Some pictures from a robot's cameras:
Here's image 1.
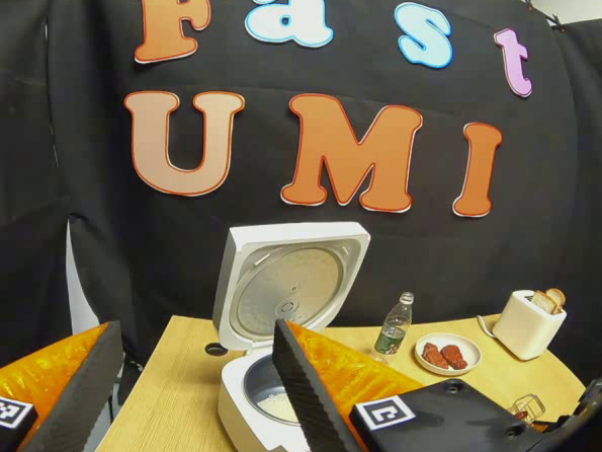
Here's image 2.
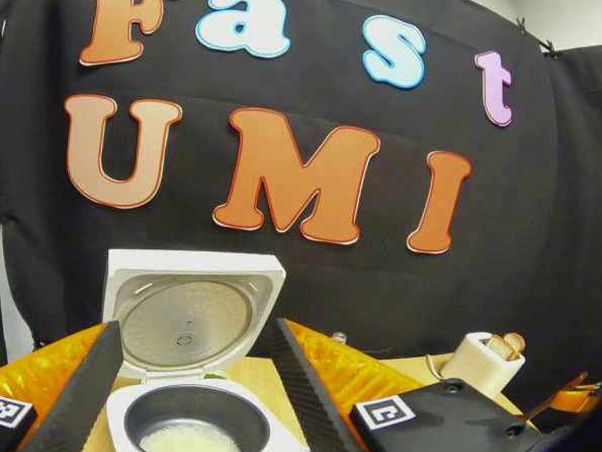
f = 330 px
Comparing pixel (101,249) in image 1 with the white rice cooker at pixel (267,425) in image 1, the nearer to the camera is the white rice cooker at pixel (267,425) in image 1.
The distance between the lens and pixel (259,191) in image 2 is 29 inches.
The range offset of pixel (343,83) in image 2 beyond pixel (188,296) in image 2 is 14 inches.
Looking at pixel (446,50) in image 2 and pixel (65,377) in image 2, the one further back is pixel (446,50) in image 2.
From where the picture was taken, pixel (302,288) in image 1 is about 19 inches away.
